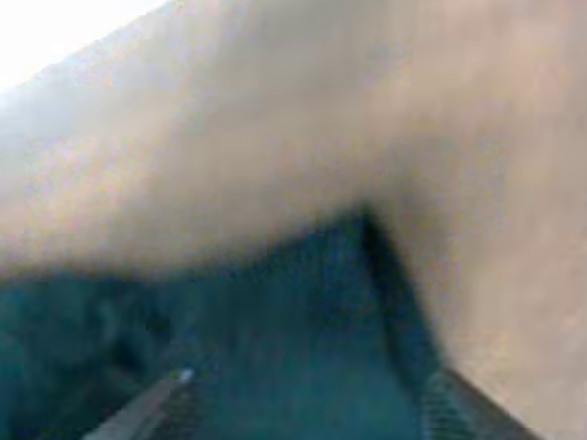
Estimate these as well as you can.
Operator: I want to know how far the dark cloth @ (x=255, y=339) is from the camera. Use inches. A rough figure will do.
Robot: 9
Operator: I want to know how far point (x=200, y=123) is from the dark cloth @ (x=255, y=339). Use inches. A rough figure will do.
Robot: 5
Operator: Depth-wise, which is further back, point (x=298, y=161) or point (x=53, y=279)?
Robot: point (x=53, y=279)
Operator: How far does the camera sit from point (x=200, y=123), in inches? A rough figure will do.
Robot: 11
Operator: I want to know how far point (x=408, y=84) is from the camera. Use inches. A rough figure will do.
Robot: 8
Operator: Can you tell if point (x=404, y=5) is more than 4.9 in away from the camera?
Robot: Yes.
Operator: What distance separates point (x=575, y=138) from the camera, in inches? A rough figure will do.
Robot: 6
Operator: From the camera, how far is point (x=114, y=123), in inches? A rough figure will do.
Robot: 12
